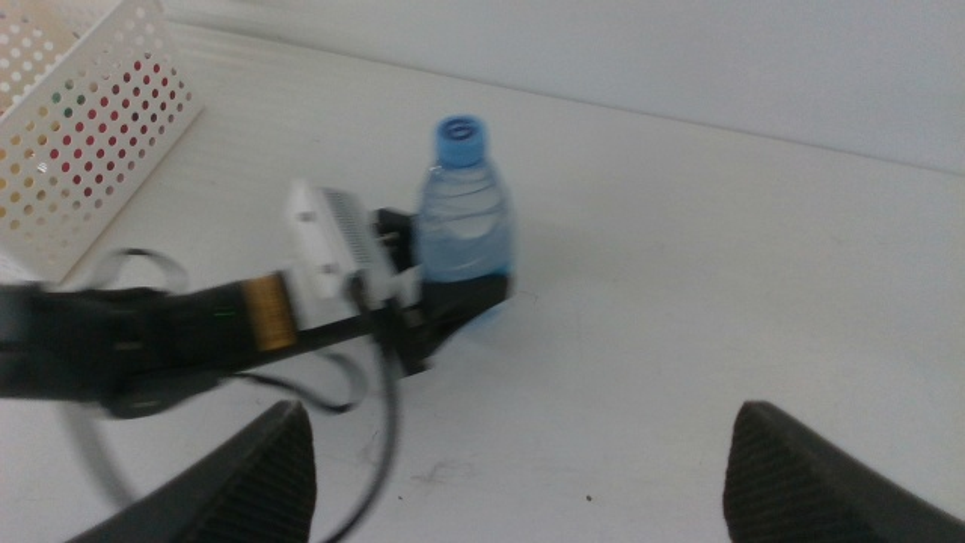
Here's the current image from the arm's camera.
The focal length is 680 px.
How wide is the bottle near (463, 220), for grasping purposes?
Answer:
5.2 centimetres
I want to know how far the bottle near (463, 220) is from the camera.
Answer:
39.2 centimetres
